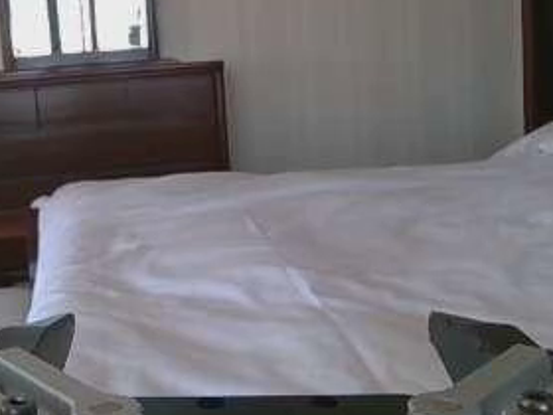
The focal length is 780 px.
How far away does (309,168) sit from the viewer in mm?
3765

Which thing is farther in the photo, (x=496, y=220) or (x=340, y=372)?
(x=496, y=220)

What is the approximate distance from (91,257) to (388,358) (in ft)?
1.854

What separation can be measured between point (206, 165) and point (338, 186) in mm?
1777

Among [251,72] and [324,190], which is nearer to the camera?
[324,190]

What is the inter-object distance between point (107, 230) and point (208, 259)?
304 mm

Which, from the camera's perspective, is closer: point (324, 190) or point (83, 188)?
point (324, 190)

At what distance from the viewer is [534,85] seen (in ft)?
12.462

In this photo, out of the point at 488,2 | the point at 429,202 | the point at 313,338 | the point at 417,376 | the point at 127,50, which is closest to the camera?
the point at 417,376

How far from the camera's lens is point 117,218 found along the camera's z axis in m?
1.307

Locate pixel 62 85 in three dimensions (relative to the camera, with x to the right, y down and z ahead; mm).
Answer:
(-849, -481, 3005)

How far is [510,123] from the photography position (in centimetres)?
395.4

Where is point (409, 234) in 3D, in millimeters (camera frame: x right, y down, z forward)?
(178, 35, 1076)

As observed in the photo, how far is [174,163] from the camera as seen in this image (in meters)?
3.141

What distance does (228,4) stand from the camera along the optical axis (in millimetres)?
3567

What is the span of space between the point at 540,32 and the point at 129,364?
3.494 metres

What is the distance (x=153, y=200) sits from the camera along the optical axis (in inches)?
55.60

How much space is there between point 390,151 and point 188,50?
109.4 centimetres

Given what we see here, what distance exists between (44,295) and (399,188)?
68.2 cm

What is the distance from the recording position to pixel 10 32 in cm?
332.6

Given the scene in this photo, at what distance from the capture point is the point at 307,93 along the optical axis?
371.2cm

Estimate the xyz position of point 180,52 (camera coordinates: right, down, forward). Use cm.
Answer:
(-44.5, -72.0, 355.5)

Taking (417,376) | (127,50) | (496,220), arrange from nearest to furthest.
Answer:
(417,376), (496,220), (127,50)
